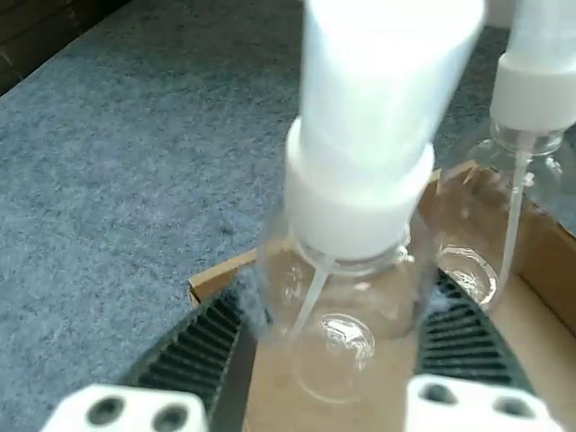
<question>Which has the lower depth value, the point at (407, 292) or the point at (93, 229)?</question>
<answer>the point at (407, 292)</answer>
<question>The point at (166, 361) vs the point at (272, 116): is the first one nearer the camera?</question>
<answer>yes</answer>
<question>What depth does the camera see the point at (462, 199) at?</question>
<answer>0.139 meters</answer>
